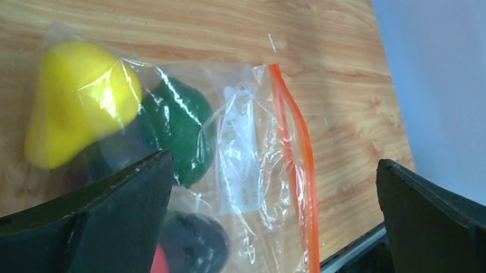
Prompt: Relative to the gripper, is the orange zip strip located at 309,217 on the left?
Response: No

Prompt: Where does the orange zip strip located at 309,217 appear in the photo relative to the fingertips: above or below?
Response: Below

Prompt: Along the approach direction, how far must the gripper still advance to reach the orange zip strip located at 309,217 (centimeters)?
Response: 5.6

